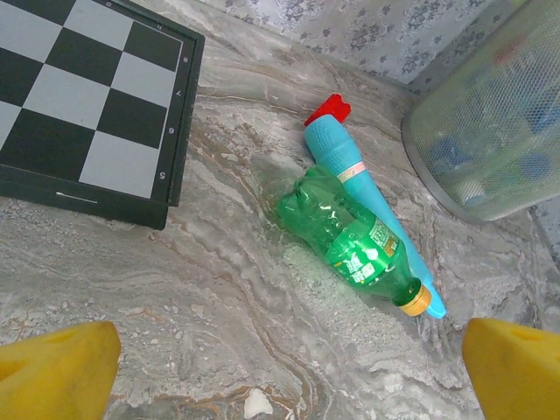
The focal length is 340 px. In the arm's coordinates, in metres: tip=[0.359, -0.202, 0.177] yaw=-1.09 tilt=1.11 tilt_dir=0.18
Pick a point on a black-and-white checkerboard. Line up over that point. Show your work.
Black-and-white checkerboard: at (98, 76)
Spot straight below the gripper: (153, 389)
Error right in the picture: about -0.088 m
Error up in the picture: about 0.184 m
Picture right, in the arm's axes = (cos(yaw), sin(yaw)) = (cos(-1.09), sin(-1.09)) = (0.462, -0.887)
Picture up, in the arm's axes = (-sin(yaw), cos(yaw)) = (0.887, 0.462)
Move = error right * picture right + error up * picture up = -0.088 * (0.462, -0.887) + 0.184 * (0.887, 0.462) = (0.123, 0.163) m
Goal = tip + move = (0.359, -0.202) + (0.123, 0.163) = (0.482, -0.039) m
Distance to move = sqrt(0.123^2 + 0.163^2) = 0.204 m
Already lined up (within 0.02 m)? 0.204 >= 0.02, so no
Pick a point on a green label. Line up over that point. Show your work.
Green label: at (362, 251)
Spot straight below the gripper: (153, 389)
Error right in the picture: about 0.130 m
Error up in the picture: about 0.102 m
Picture right, in the arm's axes = (cos(yaw), sin(yaw)) = (cos(-1.09), sin(-1.09)) = (0.462, -0.887)
Picture up, in the arm's axes = (-sin(yaw), cos(yaw)) = (0.887, 0.462)
Move = error right * picture right + error up * picture up = 0.130 * (0.462, -0.887) + 0.102 * (0.887, 0.462) = (0.151, -0.068) m
Goal = tip + move = (0.359, -0.202) + (0.151, -0.068) = (0.510, -0.270) m
Distance to move = sqrt(0.151^2 + (-0.068)^2) = 0.166 m
Already lined up (within 0.02 m)? 0.166 >= 0.02, so no
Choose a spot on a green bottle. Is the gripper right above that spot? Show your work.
Green bottle: at (346, 235)
Spot straight below the gripper: (153, 389)
Error right in the picture: about 0.117 m
Error up in the picture: about 0.114 m
Picture right, in the arm's axes = (cos(yaw), sin(yaw)) = (cos(-1.09), sin(-1.09)) = (0.462, -0.887)
Picture up, in the arm's axes = (-sin(yaw), cos(yaw)) = (0.887, 0.462)
Move = error right * picture right + error up * picture up = 0.117 * (0.462, -0.887) + 0.114 * (0.887, 0.462) = (0.155, -0.051) m
Goal = tip + move = (0.359, -0.202) + (0.155, -0.051) = (0.514, -0.253) m
Distance to move = sqrt(0.155^2 + (-0.051)^2) = 0.163 m
Lined up (within 0.02 m)? 0.163 >= 0.02, so no
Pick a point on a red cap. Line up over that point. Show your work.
Red cap: at (333, 107)
Spot straight below the gripper: (153, 389)
Error right in the picture: about 0.135 m
Error up in the picture: about 0.300 m
Picture right, in the arm's axes = (cos(yaw), sin(yaw)) = (cos(-1.09), sin(-1.09)) = (0.462, -0.887)
Picture up, in the arm's axes = (-sin(yaw), cos(yaw)) = (0.887, 0.462)
Move = error right * picture right + error up * picture up = 0.135 * (0.462, -0.887) + 0.300 * (0.887, 0.462) = (0.328, 0.019) m
Goal = tip + move = (0.359, -0.202) + (0.328, 0.019) = (0.687, -0.183) m
Distance to move = sqrt(0.328^2 + 0.019^2) = 0.329 m
Already lined up (within 0.02 m)? 0.329 >= 0.02, so no
